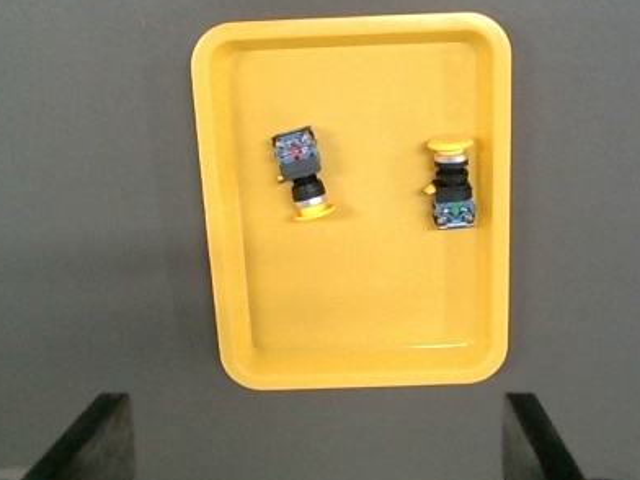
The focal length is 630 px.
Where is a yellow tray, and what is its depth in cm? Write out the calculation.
Position in the image: (363, 296)
Edge pixels: (350, 19), (363, 386)
Size in the image = sqrt((363 - 350)**2 + (386 - 19)**2) = 367 px
Actual size ~ 33.2 cm
Distance from the camera = focal length * actual size / size in the image = 630 * 33.2 / 367 = 57.0 cm
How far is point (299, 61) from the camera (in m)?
0.549
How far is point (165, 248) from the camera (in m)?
0.592
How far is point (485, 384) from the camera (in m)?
0.615
